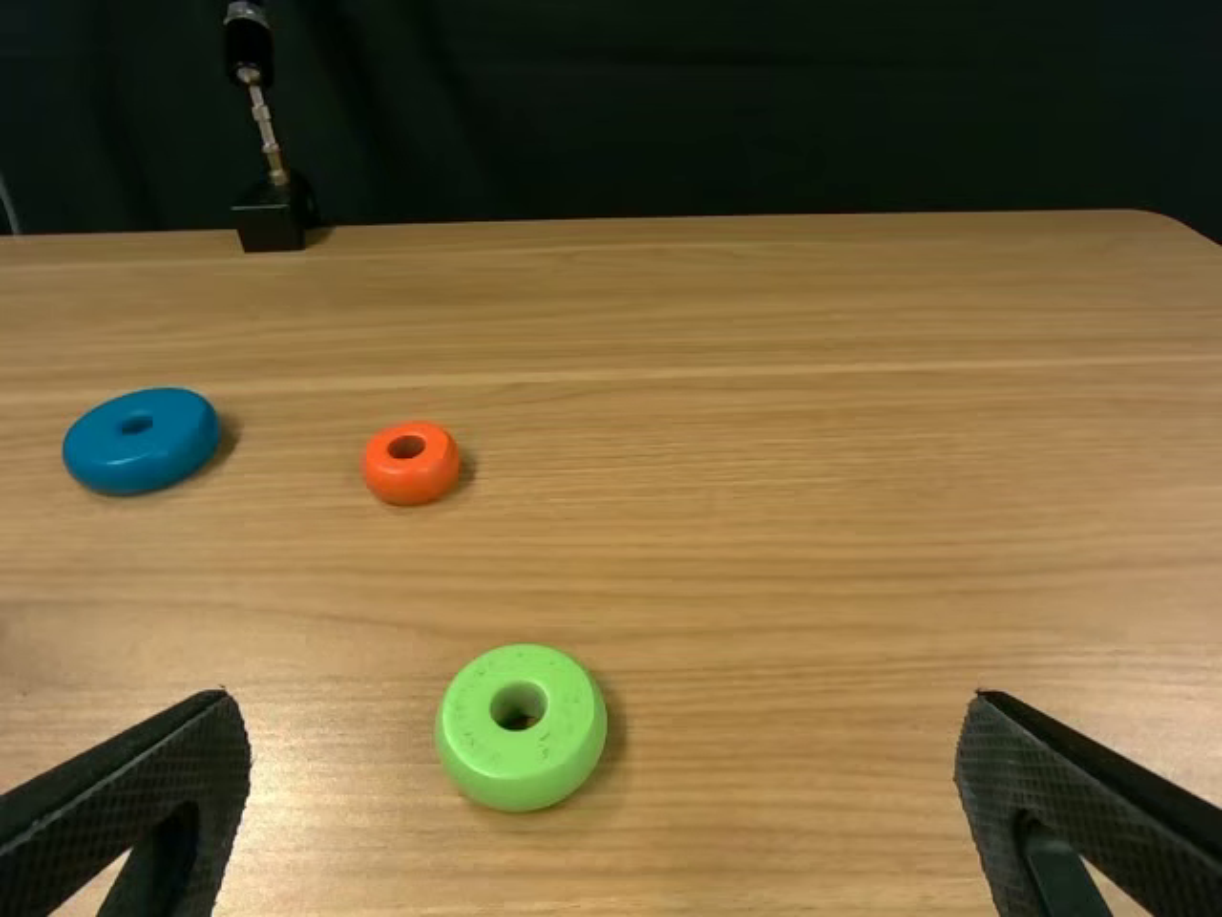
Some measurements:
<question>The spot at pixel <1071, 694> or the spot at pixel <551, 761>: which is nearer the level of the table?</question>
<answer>spot at pixel <1071, 694></answer>
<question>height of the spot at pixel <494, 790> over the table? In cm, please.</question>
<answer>1.6</answer>
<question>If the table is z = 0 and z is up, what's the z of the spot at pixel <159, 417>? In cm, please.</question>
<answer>1.9</answer>
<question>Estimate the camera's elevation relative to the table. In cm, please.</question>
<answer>22.3</answer>
